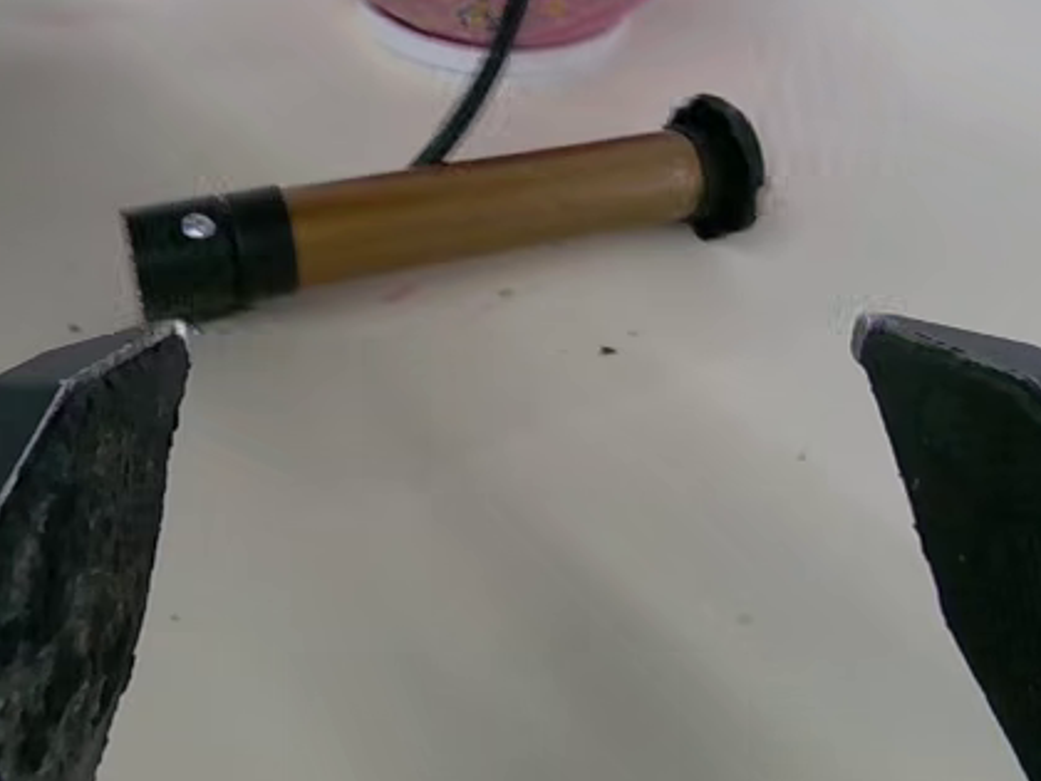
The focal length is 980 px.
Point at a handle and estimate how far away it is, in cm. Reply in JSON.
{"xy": [214, 256], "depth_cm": 25.9}
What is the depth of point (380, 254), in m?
0.28
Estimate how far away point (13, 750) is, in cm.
6.2
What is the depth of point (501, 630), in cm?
20.8
